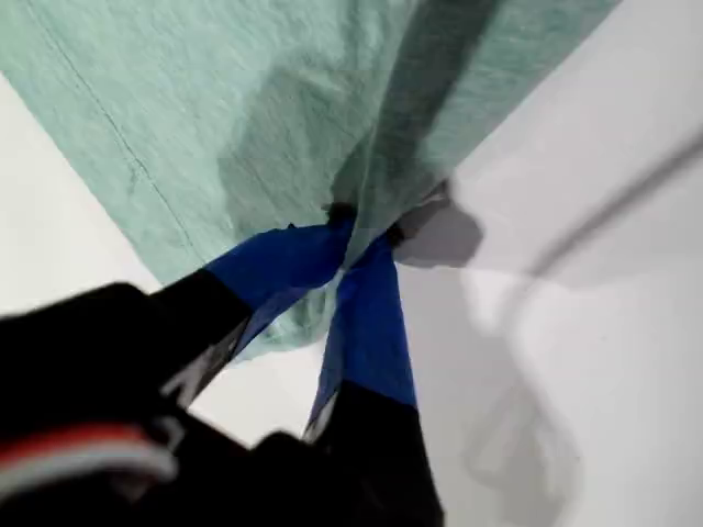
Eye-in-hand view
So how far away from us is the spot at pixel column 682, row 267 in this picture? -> That's 5.2 in.
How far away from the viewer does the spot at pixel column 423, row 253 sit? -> Roughly 6.2 in.
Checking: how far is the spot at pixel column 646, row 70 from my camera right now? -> Roughly 4.3 in from the viewpoint.
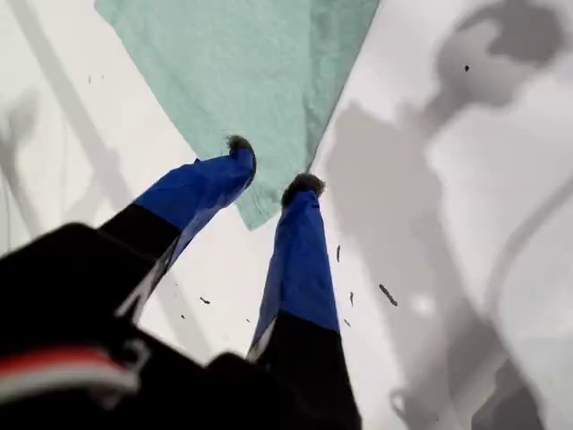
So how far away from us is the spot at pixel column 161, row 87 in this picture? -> That's 14.8 in.
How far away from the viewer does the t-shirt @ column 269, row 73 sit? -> Roughly 12.4 in.
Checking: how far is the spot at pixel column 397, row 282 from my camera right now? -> Roughly 11.5 in from the viewpoint.
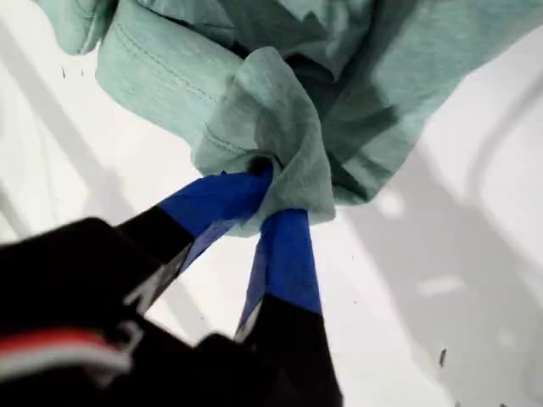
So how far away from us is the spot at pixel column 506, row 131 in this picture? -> That's 6.8 in.
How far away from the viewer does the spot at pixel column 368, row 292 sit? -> Roughly 9.6 in.
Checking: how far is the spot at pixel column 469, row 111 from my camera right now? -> Roughly 7.0 in from the viewpoint.
